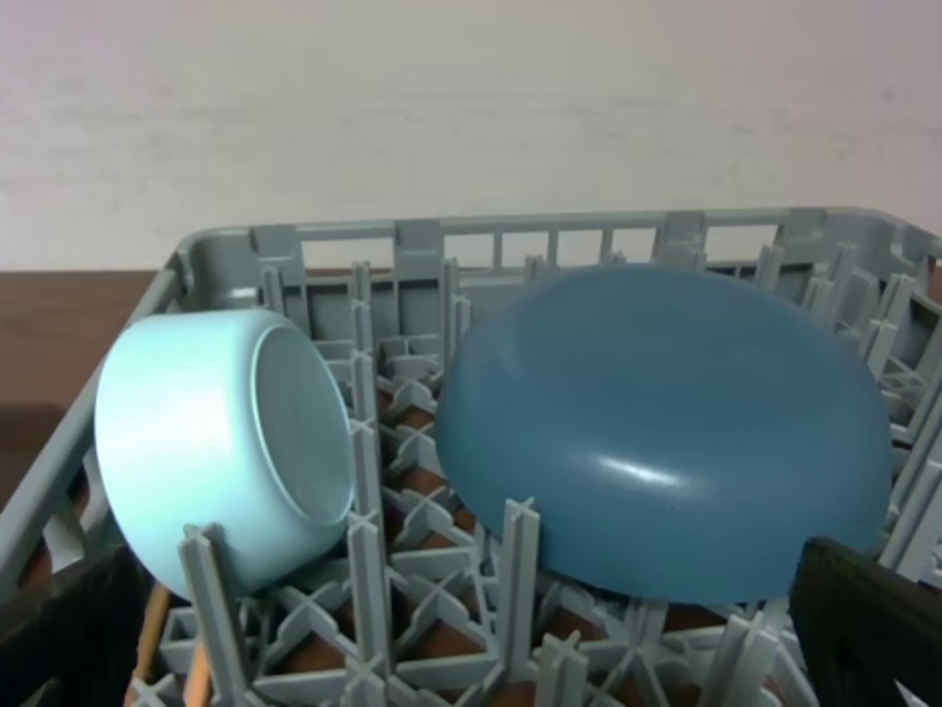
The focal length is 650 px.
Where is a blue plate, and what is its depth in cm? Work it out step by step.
Location: (657, 404)
Edge pixels: (440, 405), (890, 463)
Apparent size = √((890 − 440)² + (463 − 405)²) = 454 px
True size ≈ 17.5 cm
Depth = focal length × true size ÷ apparent size = 650 × 17.5 ÷ 454 = 25.1 cm
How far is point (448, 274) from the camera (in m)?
0.450
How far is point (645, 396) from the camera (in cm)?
24.5
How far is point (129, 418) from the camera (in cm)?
21.2
